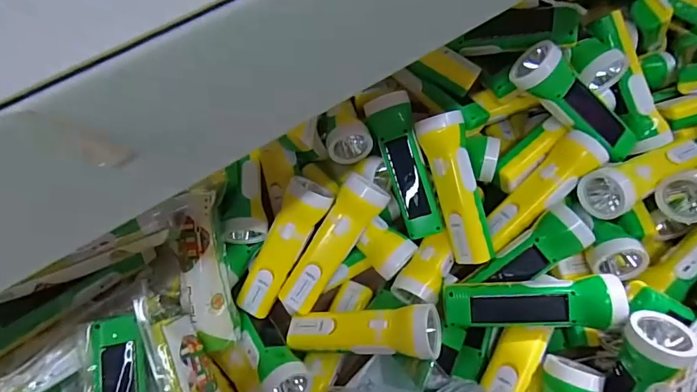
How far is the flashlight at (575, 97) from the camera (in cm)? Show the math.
Edges: (523, 52), (627, 156)
True size ≈ 16.4 cm
Size in the image = √((627 - 523)² + (156 - 52)²) = 147 px
Focal length ≈ 420 px
Distance from the camera = focal length × true size / size in the image = 420 × 16.4 / 147 = 46.9 cm
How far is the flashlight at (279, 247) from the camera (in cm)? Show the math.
Edges: (316, 182), (249, 315)
True size ≈ 17.0 cm
Size in the image = √((316 - 249)² + (315 - 182)²) = 149 px
Distance from the camera = focal length × true size / size in the image = 420 × 17.0 / 149 = 47.9 cm
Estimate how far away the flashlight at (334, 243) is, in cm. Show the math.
Edges: (373, 183), (283, 307)
True size ≈ 17.4 cm
Size in the image = √((373 - 283)² + (307 - 183)²) = 153 px
Distance from the camera = focal length × true size / size in the image = 420 × 17.4 / 153 = 47.8 cm
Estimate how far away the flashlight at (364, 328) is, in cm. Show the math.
Edges: (287, 331), (442, 331)
True size ≈ 16.8 cm
Size in the image = 442 - 287 = 155 px
Distance from the camera = focal length × true size / size in the image = 420 × 16.8 / 155 = 45.5 cm
